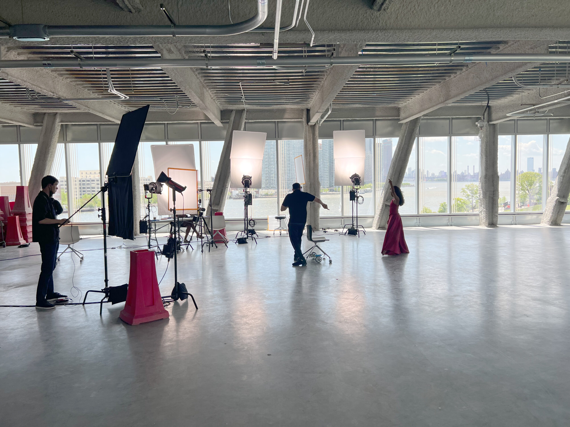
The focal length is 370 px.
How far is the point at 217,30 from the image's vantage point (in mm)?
4238

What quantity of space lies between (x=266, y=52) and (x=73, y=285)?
545cm

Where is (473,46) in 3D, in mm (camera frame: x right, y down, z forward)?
(3522, -3131, 6934)

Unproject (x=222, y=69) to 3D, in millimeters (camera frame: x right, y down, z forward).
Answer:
(-1304, -3006, 7738)

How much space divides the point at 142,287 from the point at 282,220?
8.98 meters

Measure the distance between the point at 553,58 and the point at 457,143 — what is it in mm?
8750

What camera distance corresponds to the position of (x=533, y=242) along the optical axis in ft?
31.8

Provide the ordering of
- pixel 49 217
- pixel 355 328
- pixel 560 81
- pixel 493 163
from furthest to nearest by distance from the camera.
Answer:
pixel 493 163 > pixel 560 81 > pixel 49 217 > pixel 355 328

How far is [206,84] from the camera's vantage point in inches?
373

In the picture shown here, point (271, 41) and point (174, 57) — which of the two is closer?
point (271, 41)

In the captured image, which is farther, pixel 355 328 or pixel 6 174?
pixel 6 174

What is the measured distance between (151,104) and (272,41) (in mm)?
8132

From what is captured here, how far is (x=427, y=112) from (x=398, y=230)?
6.17m

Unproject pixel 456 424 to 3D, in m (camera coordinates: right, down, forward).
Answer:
(1.08, 1.33, 2.33)

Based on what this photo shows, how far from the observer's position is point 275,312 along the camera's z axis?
454 cm

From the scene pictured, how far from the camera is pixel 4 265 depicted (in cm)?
796

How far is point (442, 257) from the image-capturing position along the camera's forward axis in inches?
308

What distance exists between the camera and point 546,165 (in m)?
14.1

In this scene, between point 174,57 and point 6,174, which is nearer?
point 174,57

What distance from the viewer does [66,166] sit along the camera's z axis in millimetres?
13461

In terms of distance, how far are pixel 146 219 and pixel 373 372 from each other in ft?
35.7

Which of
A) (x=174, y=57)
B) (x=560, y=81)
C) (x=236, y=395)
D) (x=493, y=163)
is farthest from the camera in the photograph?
(x=493, y=163)

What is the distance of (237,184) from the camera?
35.1 ft
